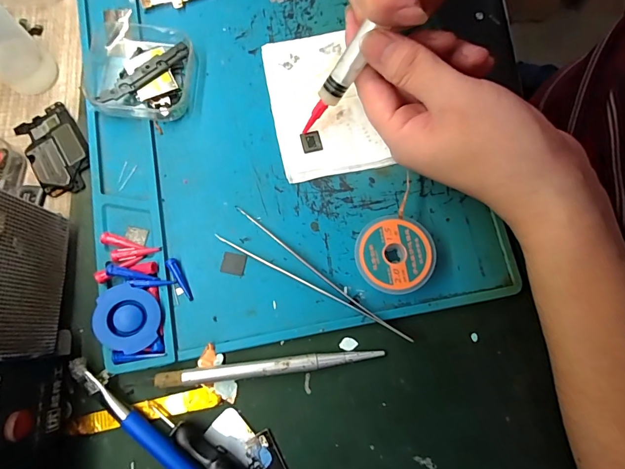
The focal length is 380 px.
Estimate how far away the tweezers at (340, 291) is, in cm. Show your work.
Edge pixels: (216, 234), (414, 341)
Real size parallel to the image plane ≈ 13.3 cm
Size in pixels = √((414 − 216)² + (341 − 234)²) = 225 px
Depth = focal length × real size ÷ size in pixels = 380 × 13.3 ÷ 225 = 22.5 cm
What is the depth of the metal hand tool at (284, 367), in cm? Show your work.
Edge pixels: (154, 382), (384, 353)
Real size parallel to the image plane ≈ 13.1 cm
Size in pixels = √((384 − 154)² + (382 − 353)²) = 232 px
Depth = focal length × real size ÷ size in pixels = 380 × 13.1 ÷ 232 = 21.5 cm
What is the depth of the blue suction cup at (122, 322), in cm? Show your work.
Edge pixels: (126, 282), (126, 354)
Real size parallel to the image plane ≈ 4.1 cm
Size in pixels = 354 − 282 = 72 px
Depth = focal length × real size ÷ size in pixels = 380 × 4.1 ÷ 72 = 21.6 cm
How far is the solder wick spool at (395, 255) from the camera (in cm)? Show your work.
Edge pixels: (354, 255), (436, 255)
Real size parallel to the image plane ≈ 4.9 cm
Size in pixels = 436 − 354 = 82 px
Depth = focal length × real size ÷ size in pixels = 380 × 4.9 ÷ 82 = 22.7 cm
